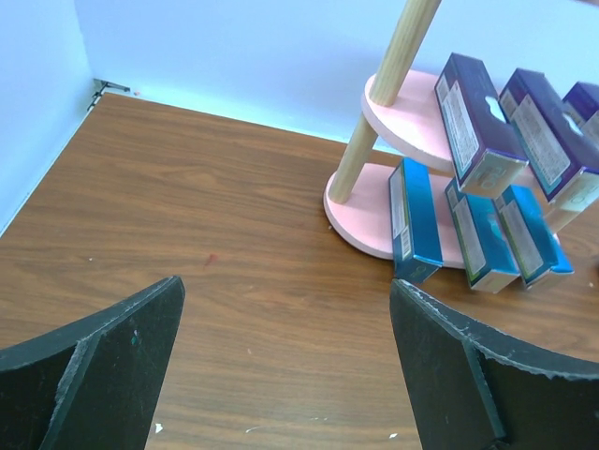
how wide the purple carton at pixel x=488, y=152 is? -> 5.5 centimeters
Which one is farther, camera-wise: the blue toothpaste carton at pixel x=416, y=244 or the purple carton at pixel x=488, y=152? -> The blue toothpaste carton
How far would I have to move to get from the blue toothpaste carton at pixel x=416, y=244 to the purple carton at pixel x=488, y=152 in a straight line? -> 16.6 centimeters
